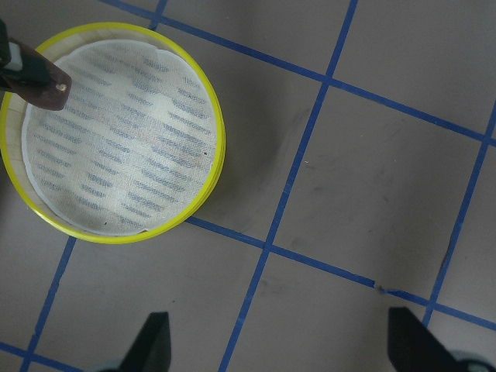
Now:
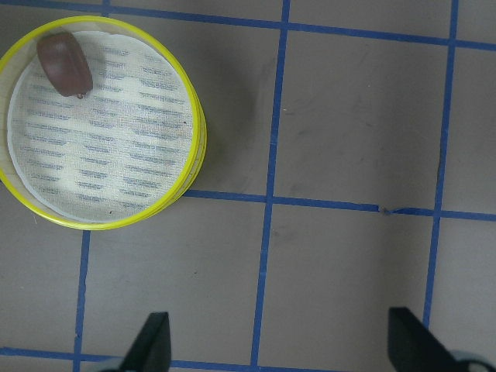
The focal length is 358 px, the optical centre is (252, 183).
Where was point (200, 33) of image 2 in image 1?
[243, 65]
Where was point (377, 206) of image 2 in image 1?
[373, 282]
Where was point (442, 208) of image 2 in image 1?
[438, 301]
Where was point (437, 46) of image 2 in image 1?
[471, 139]
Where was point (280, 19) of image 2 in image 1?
[324, 73]
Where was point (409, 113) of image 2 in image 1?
[428, 198]
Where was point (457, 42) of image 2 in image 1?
[492, 140]
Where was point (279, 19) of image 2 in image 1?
[323, 73]
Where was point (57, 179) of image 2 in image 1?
[62, 176]
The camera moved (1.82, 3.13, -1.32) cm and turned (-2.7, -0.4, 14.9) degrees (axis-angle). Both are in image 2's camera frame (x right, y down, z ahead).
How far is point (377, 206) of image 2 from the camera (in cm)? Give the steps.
In image 1: (373, 282)
Lens distortion: small
With the camera's turn undone = (373, 282) rotated by (2.7, 0.4, -14.9) degrees = (394, 230)
Shift in y = 230 - 206 = 24 px
Pixels from centre = 230 - 183 = 47 px
Depth = (focal length * move down - pixels from centre * move ahead) / shift = (358 * 3.13 - 47 * (-1.32)) / 24 = (1120.54 - (-62.04)) / 24 = 1182.58 / 24 = 49.3 cm
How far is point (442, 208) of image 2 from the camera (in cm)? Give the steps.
In image 1: (438, 301)
Lens distortion: small
With the camera's turn undone = (438, 301) rotated by (2.7, 0.4, -14.9) degrees = (461, 232)
Shift in y = 232 - 208 = 24 px
Pixels from centre = 232 - 183 = 49 px
Depth = (focal length * move down - pixels from centre * move ahead) / shift = (358 * 3.13 - 49 * (-1.32)) / 24 = (1120.54 - (-64.68)) / 24 = 1185.22 / 24 = 49.4 cm
